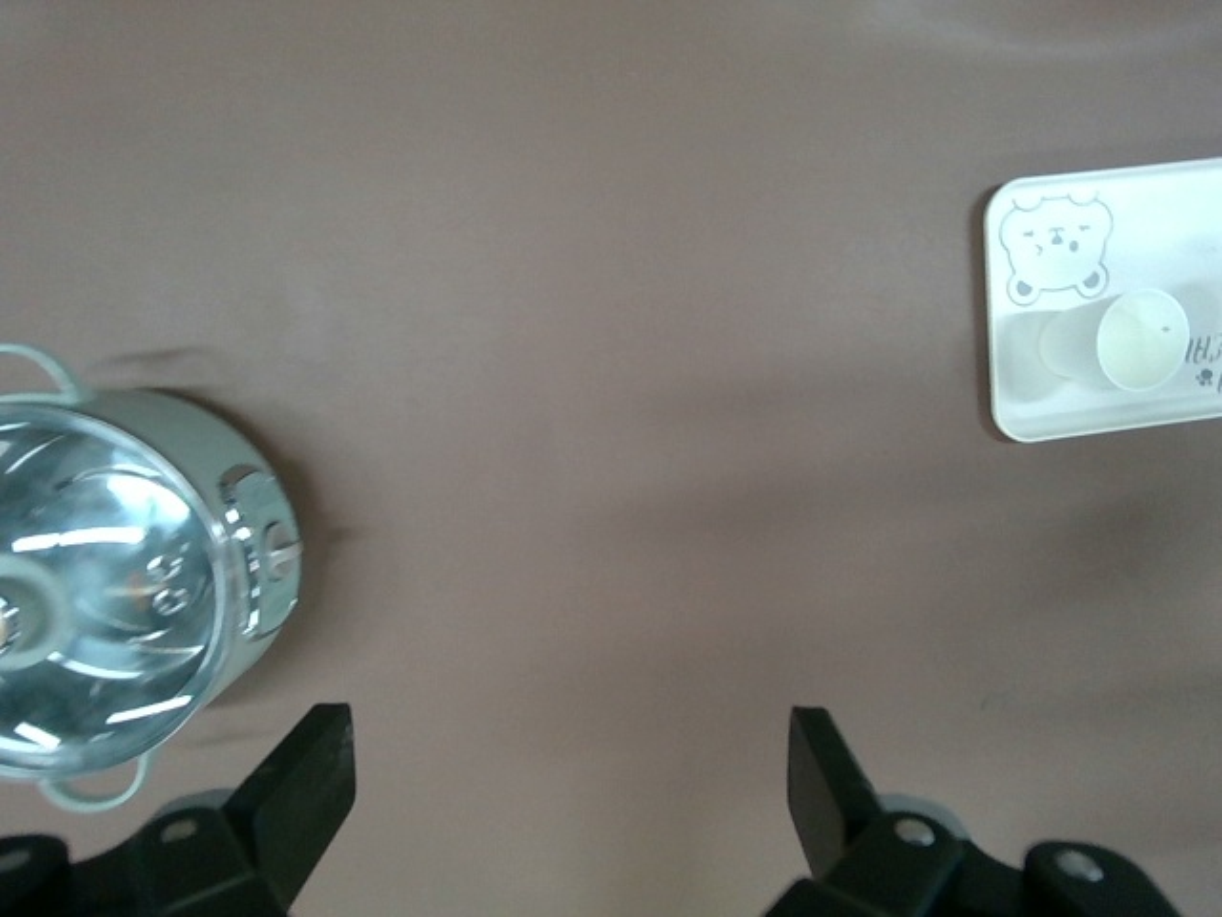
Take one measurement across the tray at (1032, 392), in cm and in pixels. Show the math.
Real size ≈ 22.3 cm
Edge pixels: (1100, 171), (1111, 431)
Apparent size = √((1111 - 1100)² + (431 - 171)²) = 260 px
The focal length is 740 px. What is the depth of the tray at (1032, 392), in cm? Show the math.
Depth = focal length × real size / apparent size = 740 × 22.3 / 260 = 63.5 cm
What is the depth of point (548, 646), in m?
0.634
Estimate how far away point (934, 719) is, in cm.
67.9
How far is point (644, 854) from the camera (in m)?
0.669
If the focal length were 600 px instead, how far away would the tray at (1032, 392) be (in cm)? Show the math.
Depth = focal length × real size / apparent size = 600 × 22.3 / 260 = 51.5 cm
